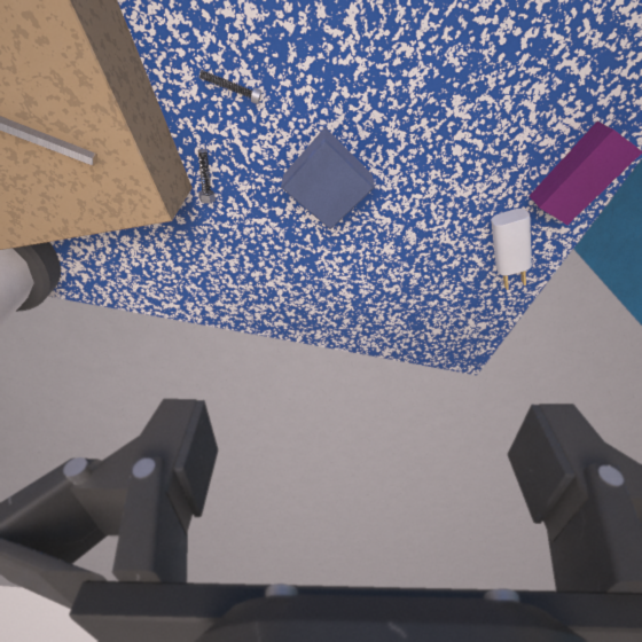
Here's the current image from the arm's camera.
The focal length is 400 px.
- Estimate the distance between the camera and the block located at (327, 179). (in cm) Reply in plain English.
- In this image, the depth of the block located at (327, 179) is roughly 24.1 centimetres.
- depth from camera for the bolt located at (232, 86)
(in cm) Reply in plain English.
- In camera coordinates, the bolt located at (232, 86) has a depth of 22.5 centimetres.
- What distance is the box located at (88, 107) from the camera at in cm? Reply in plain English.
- The camera is separated from the box located at (88, 107) by 19.3 centimetres.
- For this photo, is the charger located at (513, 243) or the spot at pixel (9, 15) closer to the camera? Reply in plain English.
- Looking at the charger located at (513, 243) and the spot at pixel (9, 15), the camera sits closer to the spot at pixel (9, 15).
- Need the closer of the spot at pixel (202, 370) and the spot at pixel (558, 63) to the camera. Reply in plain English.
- When the spot at pixel (202, 370) and the spot at pixel (558, 63) are compared by distance to the camera, the closer is the spot at pixel (558, 63).
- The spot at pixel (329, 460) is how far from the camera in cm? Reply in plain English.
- The spot at pixel (329, 460) is at a depth of 208.9 centimetres.
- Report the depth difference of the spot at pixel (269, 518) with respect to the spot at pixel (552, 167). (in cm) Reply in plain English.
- The spot at pixel (269, 518) sits deeper in the scene than the spot at pixel (552, 167), by 230.0 centimetres.
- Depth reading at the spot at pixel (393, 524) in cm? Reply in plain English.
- The estimated depth of the spot at pixel (393, 524) from the camera is 259.7 centimetres.
